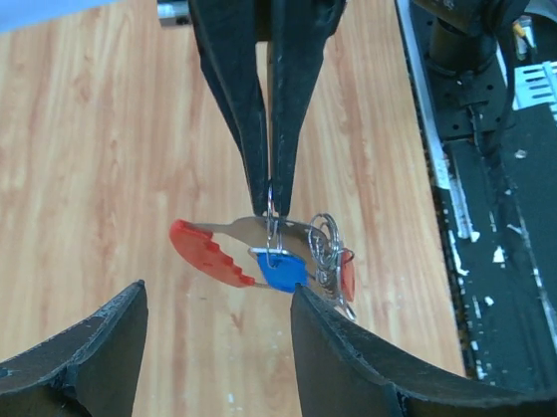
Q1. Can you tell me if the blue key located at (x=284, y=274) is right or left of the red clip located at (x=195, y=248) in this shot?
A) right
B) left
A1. A

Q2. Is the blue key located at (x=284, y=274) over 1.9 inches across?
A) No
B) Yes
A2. A

